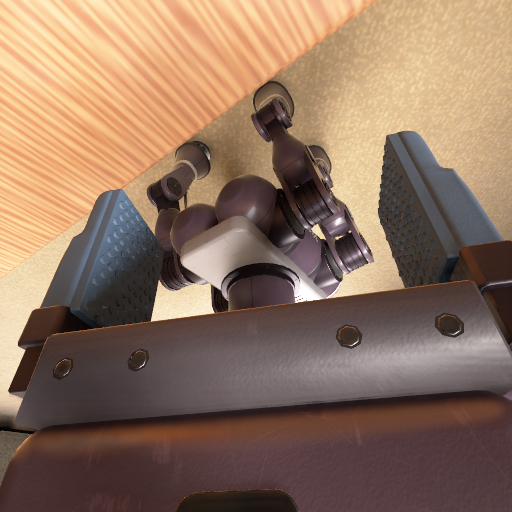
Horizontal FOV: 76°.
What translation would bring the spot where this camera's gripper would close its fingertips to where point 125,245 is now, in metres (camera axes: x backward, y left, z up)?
(0.011, 0.048, -0.018)

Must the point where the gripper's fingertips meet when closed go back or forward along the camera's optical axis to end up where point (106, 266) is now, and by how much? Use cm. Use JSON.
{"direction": "back", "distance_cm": 2.4}

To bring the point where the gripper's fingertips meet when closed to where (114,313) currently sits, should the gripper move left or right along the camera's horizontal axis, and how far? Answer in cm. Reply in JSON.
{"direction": "left", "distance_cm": 4.6}

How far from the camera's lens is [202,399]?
60mm

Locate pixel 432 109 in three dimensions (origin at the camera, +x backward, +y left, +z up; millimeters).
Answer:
(-1103, -597, 496)

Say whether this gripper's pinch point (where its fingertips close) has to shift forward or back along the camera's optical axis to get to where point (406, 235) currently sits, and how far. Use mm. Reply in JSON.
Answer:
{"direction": "back", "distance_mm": 27}

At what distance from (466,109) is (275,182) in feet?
2.294

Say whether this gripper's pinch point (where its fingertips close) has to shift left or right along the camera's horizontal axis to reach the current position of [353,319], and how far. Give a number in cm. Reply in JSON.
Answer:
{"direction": "right", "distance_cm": 1.9}

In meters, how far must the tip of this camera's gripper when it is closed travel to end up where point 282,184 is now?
0.615

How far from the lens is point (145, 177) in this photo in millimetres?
1263

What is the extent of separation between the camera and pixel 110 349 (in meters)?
0.071

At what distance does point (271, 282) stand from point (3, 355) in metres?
2.709

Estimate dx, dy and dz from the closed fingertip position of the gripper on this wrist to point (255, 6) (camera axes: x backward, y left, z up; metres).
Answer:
(-0.087, 0.001, 0.144)

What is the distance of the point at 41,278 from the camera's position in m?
1.738

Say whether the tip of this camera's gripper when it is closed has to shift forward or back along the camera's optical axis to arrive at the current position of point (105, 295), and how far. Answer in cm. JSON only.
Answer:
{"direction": "back", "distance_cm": 2.7}

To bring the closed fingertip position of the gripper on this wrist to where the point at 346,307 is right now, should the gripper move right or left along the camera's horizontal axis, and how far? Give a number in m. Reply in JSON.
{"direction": "right", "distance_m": 0.018}

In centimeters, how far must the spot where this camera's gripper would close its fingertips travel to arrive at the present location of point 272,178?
120.3

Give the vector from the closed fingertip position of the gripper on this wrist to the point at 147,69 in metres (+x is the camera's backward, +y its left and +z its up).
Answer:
(-0.114, 0.081, 0.117)

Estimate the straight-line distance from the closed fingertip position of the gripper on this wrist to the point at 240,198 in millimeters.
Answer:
568

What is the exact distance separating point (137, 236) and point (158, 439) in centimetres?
8.6
